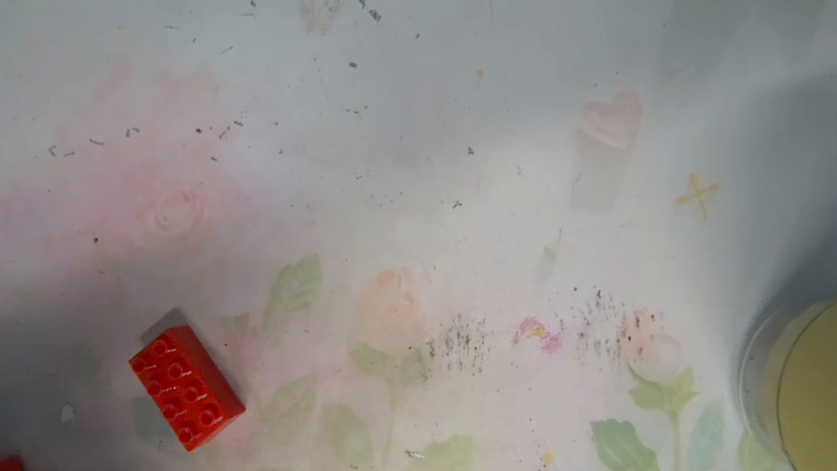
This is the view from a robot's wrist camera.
[request] the depth at the small yellow cross?
A: 12.5 cm
B: 18.8 cm
C: 28.2 cm
[reply] C
[request] what is distance of the studs-up red brick seen at (178, 372) to the camera
A: 27.9 cm
B: 39.7 cm
[reply] A
[request] how long is the studs-up red brick seen at (178, 372) actually, not in the image
A: 6.5 cm
B: 12.1 cm
[reply] A
